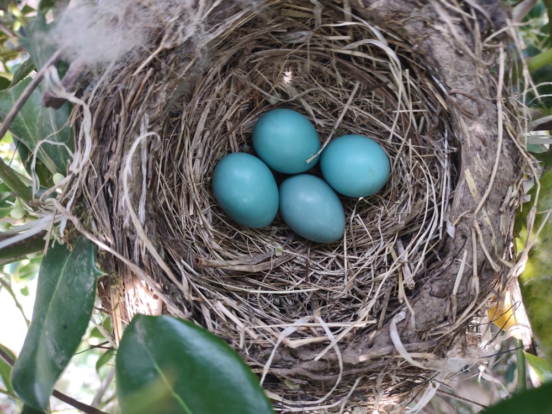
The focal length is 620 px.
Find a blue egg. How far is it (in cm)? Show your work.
Location: (245, 190)
Edge pixels: (225, 156), (267, 225)
Span in the image = √((267 − 225)² + (225 − 156)²) = 81 px
True span ≈ 2.8 cm
Depth = focal length × true span ÷ span in the image = 620 × 2.8 ÷ 81 = 21.4 cm
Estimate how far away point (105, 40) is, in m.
0.166
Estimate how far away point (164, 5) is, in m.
0.172
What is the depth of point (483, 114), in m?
0.182
